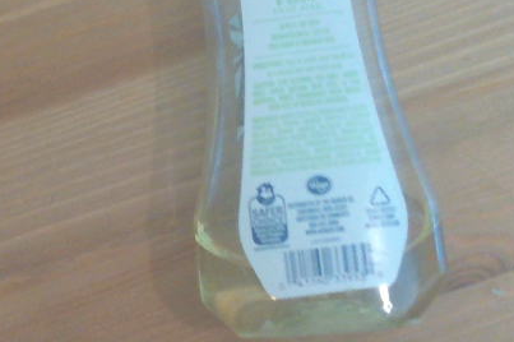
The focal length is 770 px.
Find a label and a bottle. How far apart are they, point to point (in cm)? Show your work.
Label: at (322, 204), depth: about 22.3 cm
Bottle: at (319, 240), depth: about 22.2 cm
Gap in the image plane: about 1.0 cm
Depth gap = 22.3 - 22.2 = 0.1 cm
Straight-line distance = sqrt(gap in the image plane^2 + depth gap^2) = sqrt(1.0^2 + 0.1^2) = 1.0 cm
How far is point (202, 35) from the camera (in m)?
0.27
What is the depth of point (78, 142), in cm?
27.0
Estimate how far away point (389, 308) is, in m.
0.23
